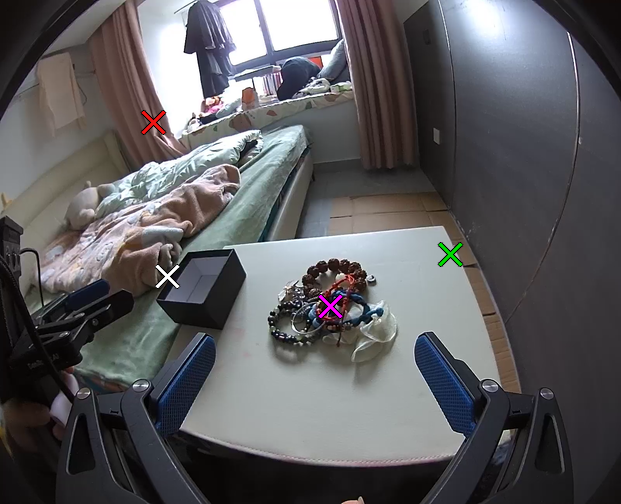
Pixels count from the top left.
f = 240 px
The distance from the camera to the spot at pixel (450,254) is 33 cm.
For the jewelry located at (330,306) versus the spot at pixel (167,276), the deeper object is the spot at pixel (167,276).
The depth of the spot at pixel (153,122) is 144 cm.
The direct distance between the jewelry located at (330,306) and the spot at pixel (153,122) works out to 223 cm.
